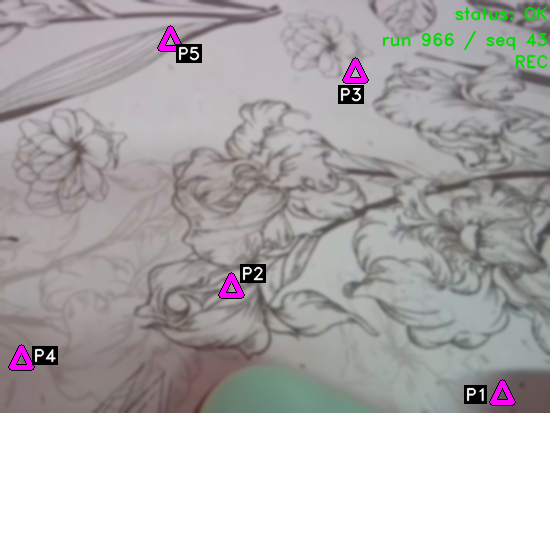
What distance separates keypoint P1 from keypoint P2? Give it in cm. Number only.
10.6

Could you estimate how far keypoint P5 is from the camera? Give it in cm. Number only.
29.2

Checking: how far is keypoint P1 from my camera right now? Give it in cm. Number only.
20.4

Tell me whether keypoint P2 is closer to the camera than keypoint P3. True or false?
True.

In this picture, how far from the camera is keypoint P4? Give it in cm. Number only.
16.5

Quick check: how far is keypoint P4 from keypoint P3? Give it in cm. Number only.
23.9

